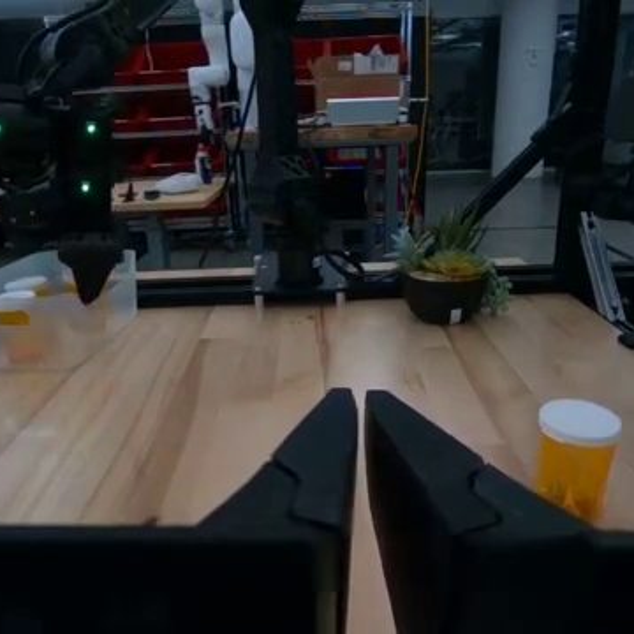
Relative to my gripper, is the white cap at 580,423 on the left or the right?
right
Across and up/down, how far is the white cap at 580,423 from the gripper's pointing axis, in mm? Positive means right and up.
[146, -117]
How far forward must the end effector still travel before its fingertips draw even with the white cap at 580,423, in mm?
200
